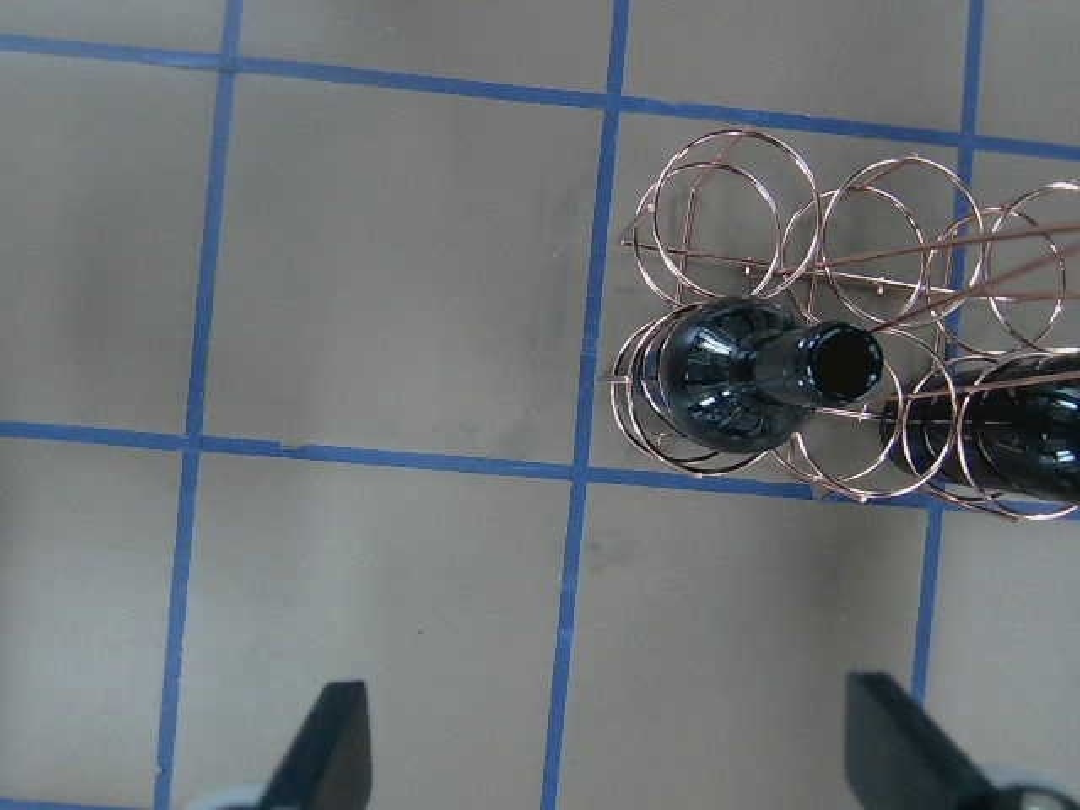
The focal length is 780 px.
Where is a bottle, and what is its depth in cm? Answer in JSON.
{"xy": [736, 378], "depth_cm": 32.3}
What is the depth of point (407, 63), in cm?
49.5
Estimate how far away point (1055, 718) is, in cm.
52.7
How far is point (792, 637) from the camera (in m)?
0.515
